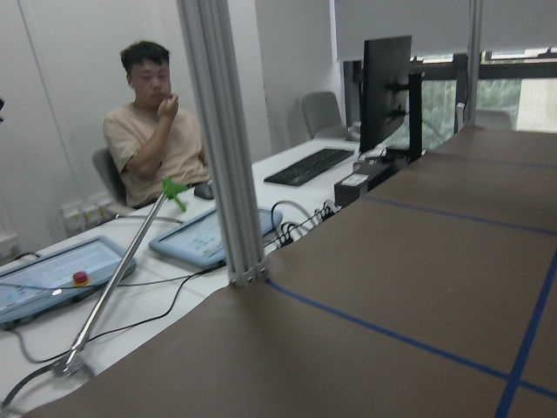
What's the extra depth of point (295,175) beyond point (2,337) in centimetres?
73.8
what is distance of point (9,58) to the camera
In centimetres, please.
163.2
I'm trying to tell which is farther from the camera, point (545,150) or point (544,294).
point (545,150)
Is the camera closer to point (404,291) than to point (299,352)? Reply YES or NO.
NO
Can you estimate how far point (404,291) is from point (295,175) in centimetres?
98.0
